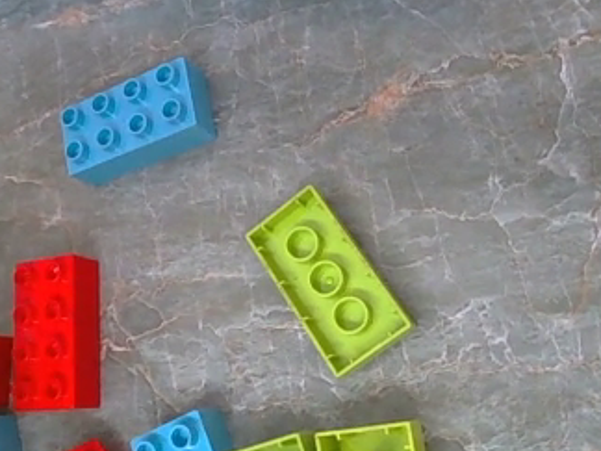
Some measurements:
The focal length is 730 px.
the lime green brick at pixel 329,281 camera distance (centimetres)	27
the spot at 564,36 observed depth (centimetres)	27
the spot at 421,69 distance from the lime green brick at pixel 329,281 (centimetres)	9
the spot at 421,69 depth from viewpoint (centimetres)	28
depth to the spot at 345,450 (centimetres)	25
depth reading for the spot at 392,264 (centimetres)	27
